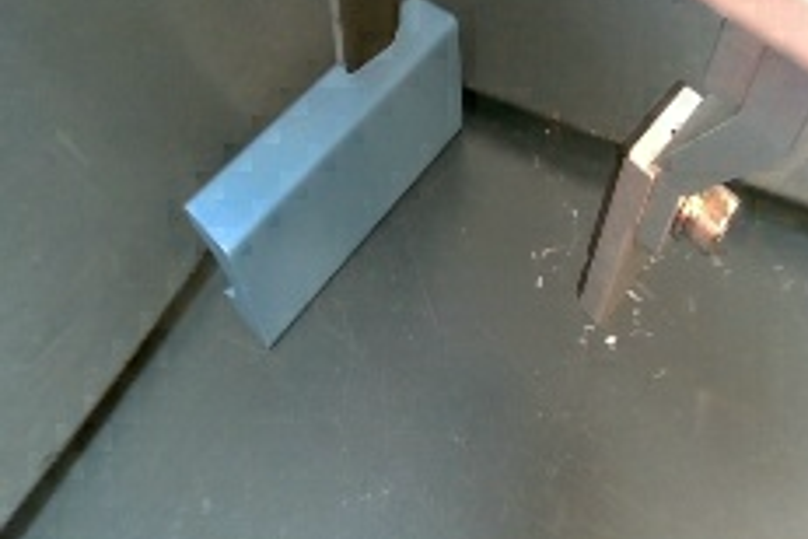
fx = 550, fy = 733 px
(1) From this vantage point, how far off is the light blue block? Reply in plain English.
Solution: About 16.4 centimeters.
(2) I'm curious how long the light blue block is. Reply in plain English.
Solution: That's around 10.0 centimeters.
